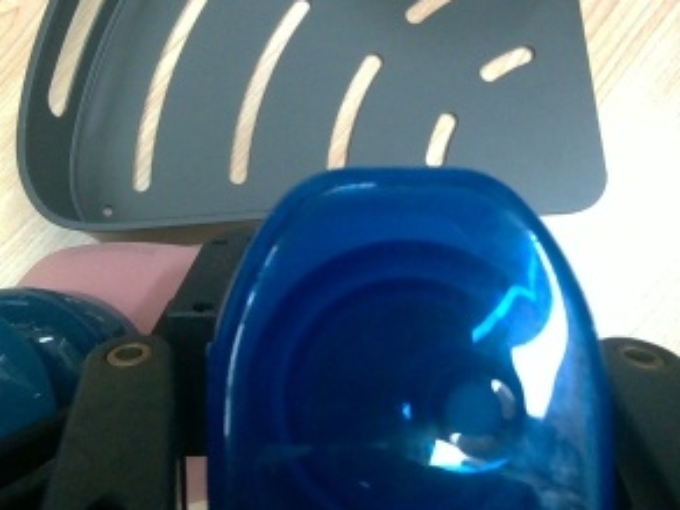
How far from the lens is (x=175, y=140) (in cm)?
20.9

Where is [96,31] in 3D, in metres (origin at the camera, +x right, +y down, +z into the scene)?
(-0.102, -0.094, 0.204)

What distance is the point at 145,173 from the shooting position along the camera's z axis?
0.675 ft

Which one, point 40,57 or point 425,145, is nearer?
point 40,57

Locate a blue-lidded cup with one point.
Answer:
(408, 369)

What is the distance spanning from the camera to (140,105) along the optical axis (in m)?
0.209

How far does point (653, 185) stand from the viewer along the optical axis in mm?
219

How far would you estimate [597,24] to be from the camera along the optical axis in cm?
22.6

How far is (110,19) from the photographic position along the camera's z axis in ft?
0.682

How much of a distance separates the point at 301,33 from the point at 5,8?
132 mm

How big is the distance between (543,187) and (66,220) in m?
0.183

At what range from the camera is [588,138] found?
21.8 cm

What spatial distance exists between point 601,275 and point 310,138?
0.433 ft

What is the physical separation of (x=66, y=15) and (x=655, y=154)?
0.793 feet

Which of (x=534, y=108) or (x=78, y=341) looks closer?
(x=78, y=341)

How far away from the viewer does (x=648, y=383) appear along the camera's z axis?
0.233 ft

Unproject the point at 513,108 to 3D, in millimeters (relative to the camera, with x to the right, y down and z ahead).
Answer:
(73, -62, 218)

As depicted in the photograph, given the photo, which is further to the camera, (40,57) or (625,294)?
(625,294)
